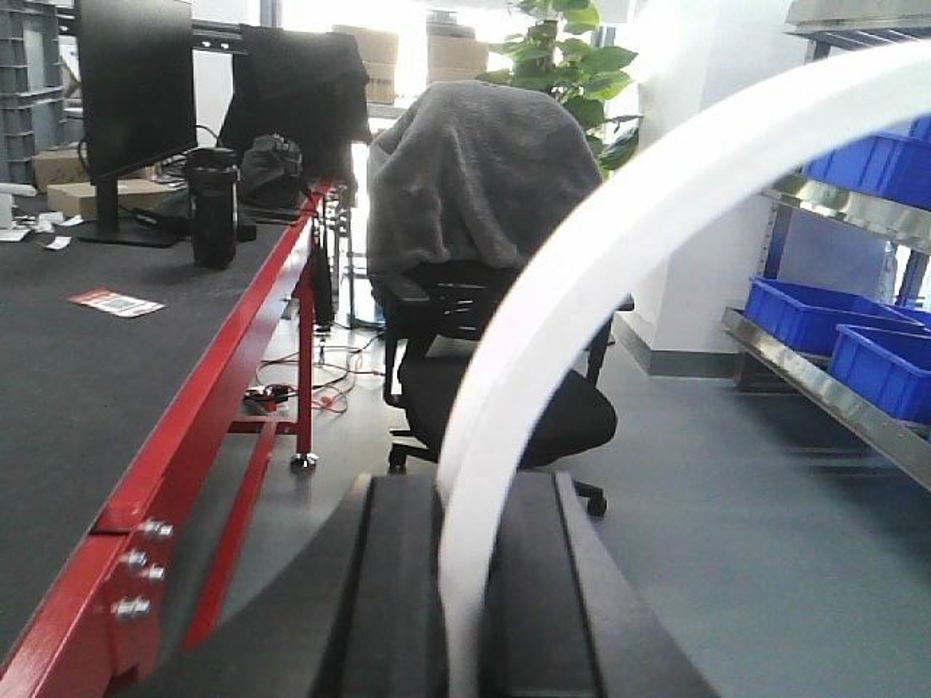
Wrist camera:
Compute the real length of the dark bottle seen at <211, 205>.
0.21 metres.
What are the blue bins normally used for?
Storing and sorting items.
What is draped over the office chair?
A grey fuzzy blanket or cloth is draped over the chair's back.
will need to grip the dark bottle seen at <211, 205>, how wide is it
0.07 metres.
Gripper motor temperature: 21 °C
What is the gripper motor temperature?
21 °C
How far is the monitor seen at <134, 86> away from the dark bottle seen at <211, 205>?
0.27 metres.
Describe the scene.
This is an indoor workspace with a long red-framed table on the left holding a monitor, a dark bottle and some papers. A black office chair stands beside it, with a leafy plant behind and metal shelves of blue bins on the right. A curved white tube crosses the foreground.
